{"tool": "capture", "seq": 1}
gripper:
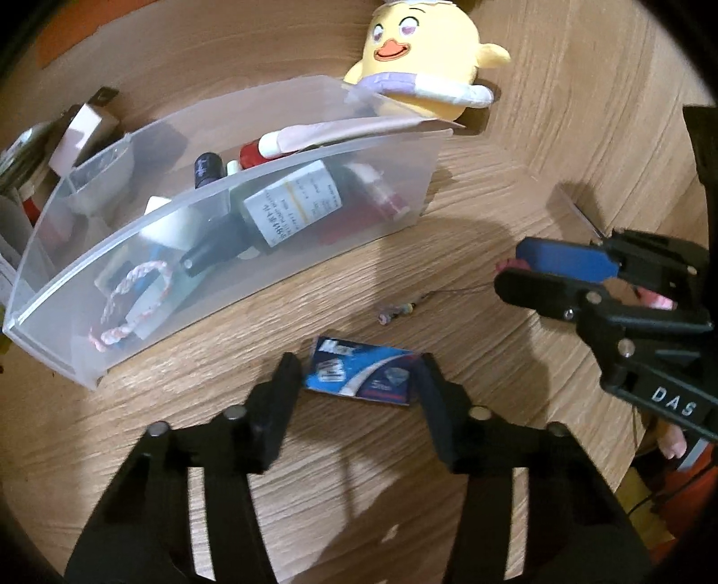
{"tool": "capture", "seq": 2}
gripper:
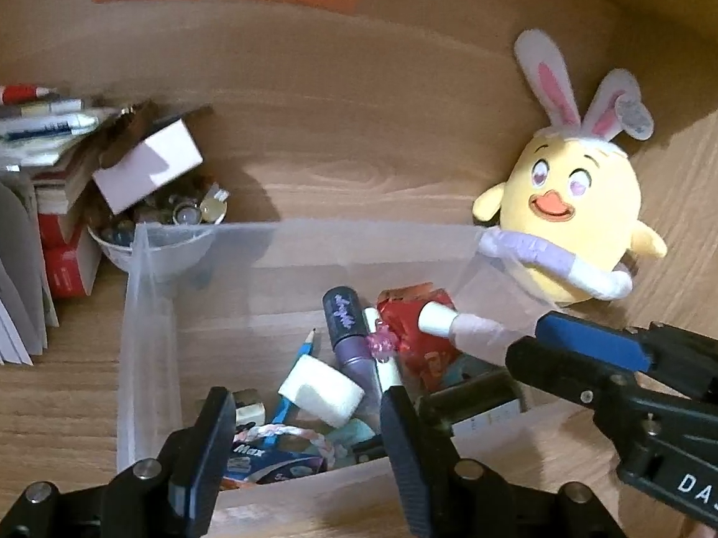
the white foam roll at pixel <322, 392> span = 38 millimetres.
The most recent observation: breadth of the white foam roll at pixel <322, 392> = 25 millimetres.
